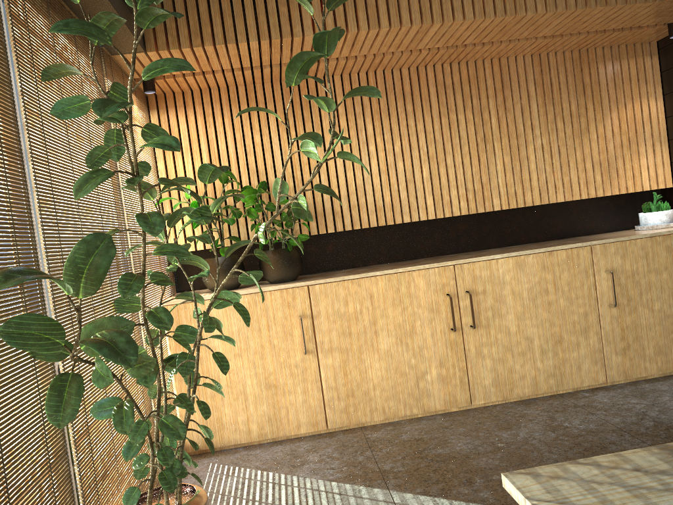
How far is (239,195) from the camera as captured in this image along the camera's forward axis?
3447 mm

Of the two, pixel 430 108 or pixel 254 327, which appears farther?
pixel 430 108

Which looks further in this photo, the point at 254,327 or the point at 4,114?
the point at 254,327

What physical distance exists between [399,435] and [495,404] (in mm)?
979

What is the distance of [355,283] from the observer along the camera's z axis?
15.8ft

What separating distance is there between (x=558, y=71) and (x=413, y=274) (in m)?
2.53

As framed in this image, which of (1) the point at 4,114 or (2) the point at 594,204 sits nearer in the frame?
(1) the point at 4,114

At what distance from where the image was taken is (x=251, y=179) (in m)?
5.30

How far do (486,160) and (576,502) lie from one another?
4456mm

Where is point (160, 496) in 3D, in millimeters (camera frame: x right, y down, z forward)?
(-912, 1267, 3025)

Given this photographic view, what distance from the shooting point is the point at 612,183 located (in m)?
5.65

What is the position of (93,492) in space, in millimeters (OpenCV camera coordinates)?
(-1110, 1098, 2664)

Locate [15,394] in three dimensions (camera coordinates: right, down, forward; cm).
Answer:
(-113, 50, 204)

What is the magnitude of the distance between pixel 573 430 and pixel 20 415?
3612 mm

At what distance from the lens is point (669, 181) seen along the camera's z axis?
225 inches

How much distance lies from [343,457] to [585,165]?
360 cm

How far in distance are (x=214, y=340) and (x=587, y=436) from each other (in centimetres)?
287

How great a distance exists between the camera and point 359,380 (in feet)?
15.8

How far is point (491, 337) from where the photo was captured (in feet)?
16.2

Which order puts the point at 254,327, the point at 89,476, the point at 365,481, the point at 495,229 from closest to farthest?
the point at 89,476 < the point at 365,481 < the point at 254,327 < the point at 495,229

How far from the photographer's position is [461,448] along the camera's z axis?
13.6 feet

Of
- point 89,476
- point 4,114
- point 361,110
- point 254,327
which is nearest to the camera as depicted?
point 4,114

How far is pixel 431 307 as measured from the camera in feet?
16.0
